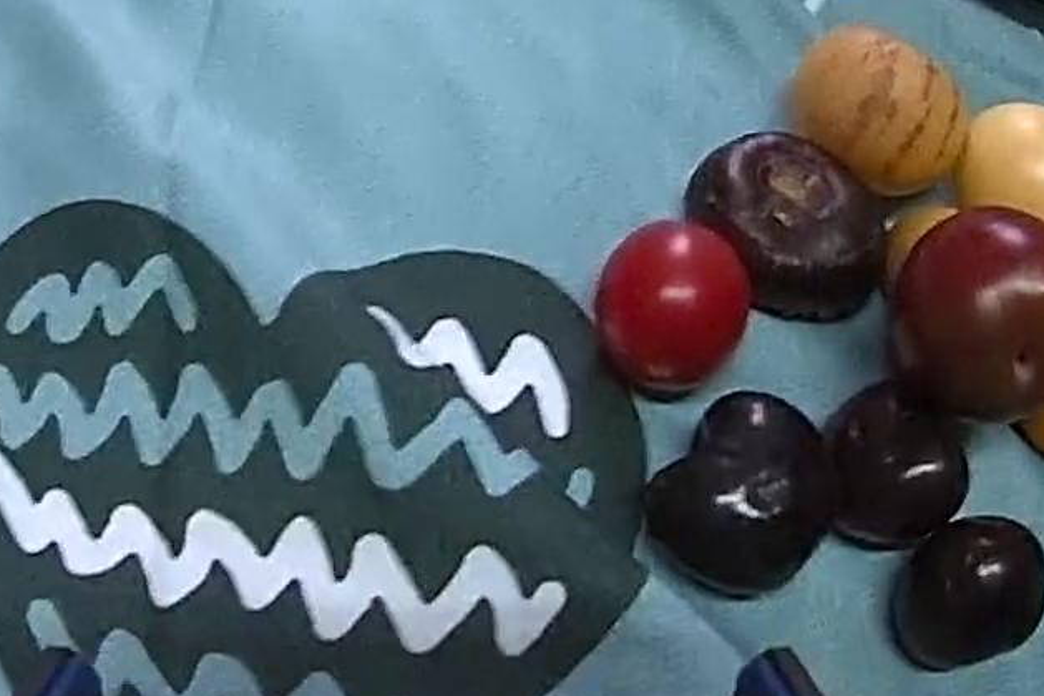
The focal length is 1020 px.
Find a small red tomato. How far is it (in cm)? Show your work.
Pixel: (676, 291)
Edge pixels: (611, 363), (729, 244)
Size in pixels = √((729 − 611)² + (363 − 244)²) = 168 px
Real size ≈ 3.2 cm
Depth = focal length × real size ÷ size in pixels = 1020 × 3.2 ÷ 168 = 19.4 cm
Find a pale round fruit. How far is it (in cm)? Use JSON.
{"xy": [1026, 156], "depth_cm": 19.0}
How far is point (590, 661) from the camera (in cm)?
16.4
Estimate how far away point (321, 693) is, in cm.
16.5
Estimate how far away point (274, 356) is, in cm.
18.1
